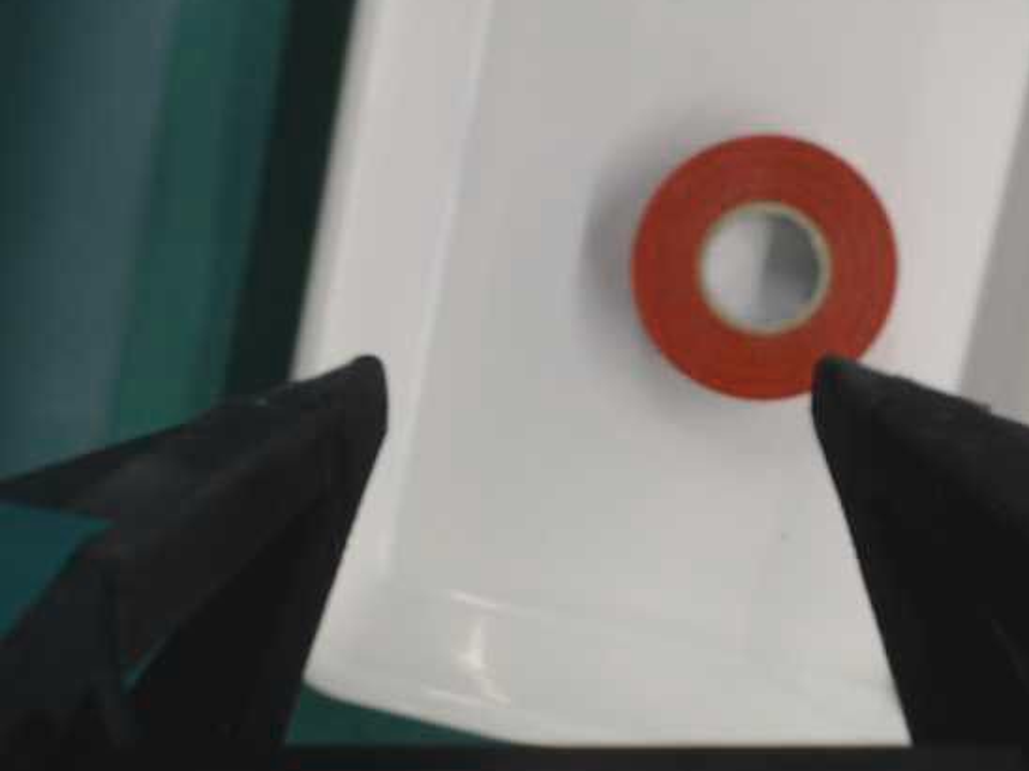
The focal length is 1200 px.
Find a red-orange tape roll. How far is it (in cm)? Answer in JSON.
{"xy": [785, 171], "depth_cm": 32.9}
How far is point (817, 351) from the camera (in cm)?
33.2
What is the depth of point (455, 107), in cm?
35.9
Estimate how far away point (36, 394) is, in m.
0.370
